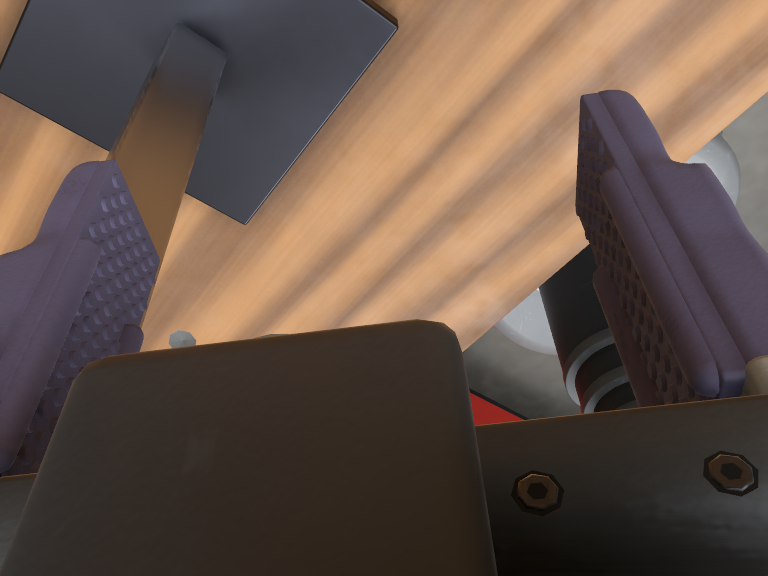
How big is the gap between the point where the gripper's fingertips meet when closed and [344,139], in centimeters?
28.8

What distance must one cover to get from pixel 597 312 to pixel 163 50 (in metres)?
0.728

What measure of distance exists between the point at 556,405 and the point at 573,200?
1426 millimetres

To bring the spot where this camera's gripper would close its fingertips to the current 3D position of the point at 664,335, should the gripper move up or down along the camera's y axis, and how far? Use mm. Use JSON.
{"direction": "down", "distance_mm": 30}

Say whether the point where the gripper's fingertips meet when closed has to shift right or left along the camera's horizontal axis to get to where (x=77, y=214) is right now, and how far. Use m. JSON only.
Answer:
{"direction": "left", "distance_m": 0.051}

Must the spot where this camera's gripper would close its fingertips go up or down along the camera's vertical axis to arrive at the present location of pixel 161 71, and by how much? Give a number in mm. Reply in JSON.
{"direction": "up", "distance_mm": 77}

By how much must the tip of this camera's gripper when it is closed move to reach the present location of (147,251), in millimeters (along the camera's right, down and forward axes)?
(-46, 14, 5)

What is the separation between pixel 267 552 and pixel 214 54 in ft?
1.207

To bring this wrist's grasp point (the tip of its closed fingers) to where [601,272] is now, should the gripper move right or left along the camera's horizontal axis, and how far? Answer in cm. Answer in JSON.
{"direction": "right", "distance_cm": 4.8}

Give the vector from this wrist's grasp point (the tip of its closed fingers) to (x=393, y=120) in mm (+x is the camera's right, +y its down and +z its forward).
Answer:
(12, -76, 272)

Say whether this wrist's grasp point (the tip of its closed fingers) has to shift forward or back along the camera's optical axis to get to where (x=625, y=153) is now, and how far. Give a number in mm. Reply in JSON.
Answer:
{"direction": "back", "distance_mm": 30}

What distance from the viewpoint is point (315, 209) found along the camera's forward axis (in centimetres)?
46.9

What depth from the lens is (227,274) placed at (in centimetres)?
50.3

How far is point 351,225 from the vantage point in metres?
0.479

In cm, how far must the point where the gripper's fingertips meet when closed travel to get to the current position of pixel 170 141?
17.2

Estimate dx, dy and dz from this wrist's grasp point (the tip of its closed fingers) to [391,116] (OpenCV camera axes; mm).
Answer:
(11, -78, 271)

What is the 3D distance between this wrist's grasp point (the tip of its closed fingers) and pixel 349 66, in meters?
0.256

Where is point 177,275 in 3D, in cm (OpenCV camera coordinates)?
(-14.3, -0.9, 50.3)

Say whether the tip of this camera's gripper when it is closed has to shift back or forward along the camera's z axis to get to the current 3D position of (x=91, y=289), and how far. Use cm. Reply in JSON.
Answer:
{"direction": "back", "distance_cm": 2.4}

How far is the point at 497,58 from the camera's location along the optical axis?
40.5 centimetres
